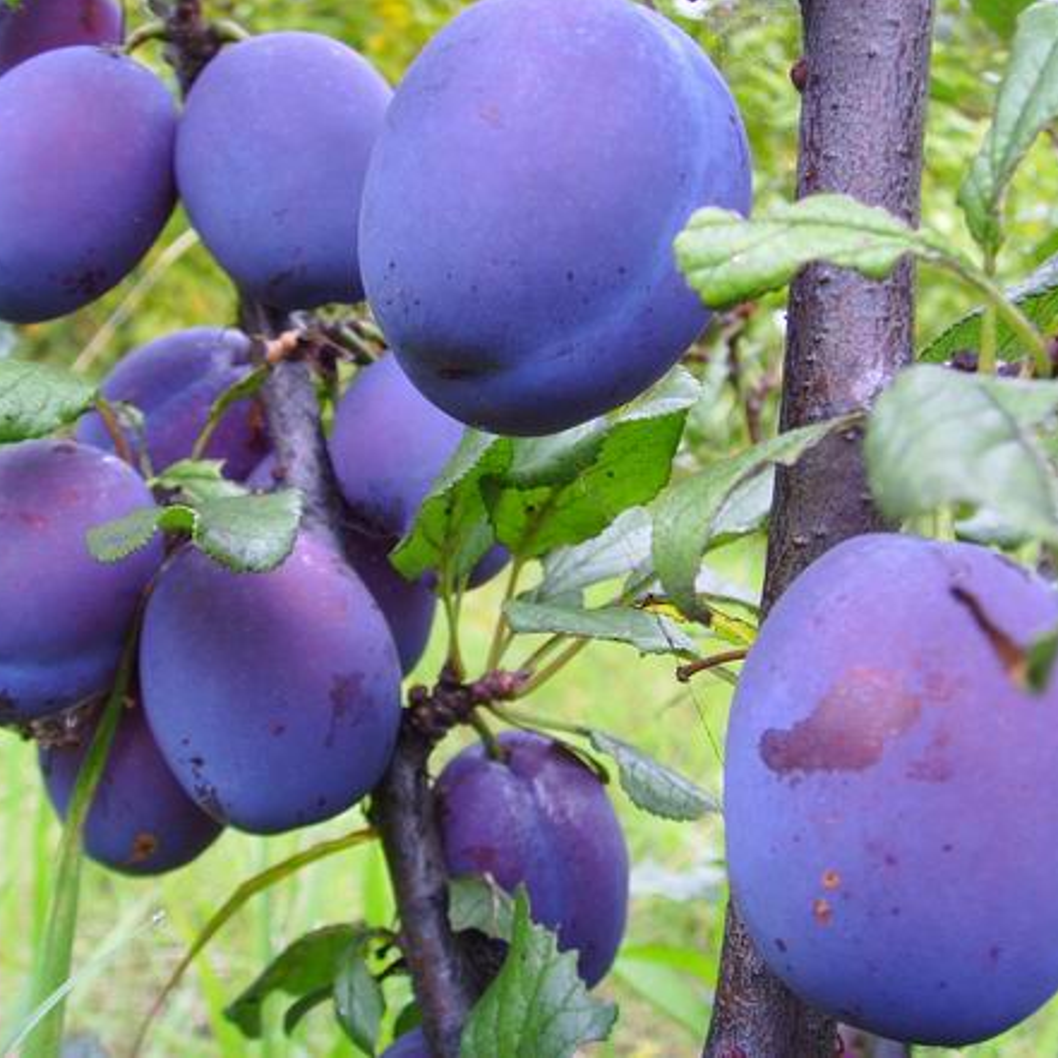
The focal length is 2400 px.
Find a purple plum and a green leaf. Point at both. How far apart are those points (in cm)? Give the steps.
Purple plum: pixel (922, 790), depth: about 25.2 cm
Green leaf: pixel (795, 245), depth: about 24.7 cm
Offset across the image: about 5.8 cm
Depth offset = 25.2 - 24.7 = 0.5 cm
Distance = sqrt(offset across the image^2 + depth offset^2) = sqrt(5.8^2 + 0.5^2) = 5.8 cm
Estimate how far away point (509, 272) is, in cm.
28.3
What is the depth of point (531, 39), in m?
0.28
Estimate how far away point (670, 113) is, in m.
0.28
